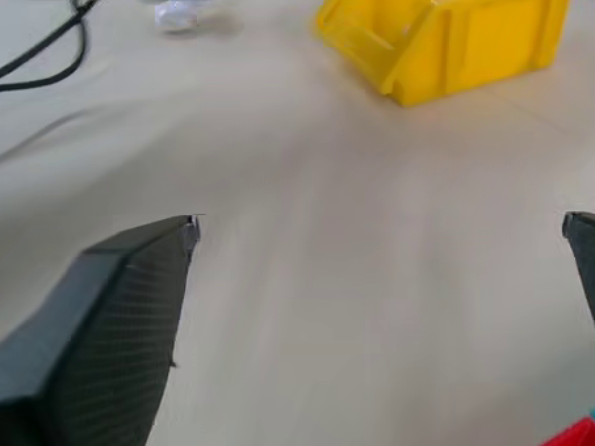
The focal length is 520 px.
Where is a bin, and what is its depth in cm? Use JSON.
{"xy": [439, 20], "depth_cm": 34.8}
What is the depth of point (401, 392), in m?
0.211
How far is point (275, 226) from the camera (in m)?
0.289
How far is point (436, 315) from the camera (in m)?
0.241
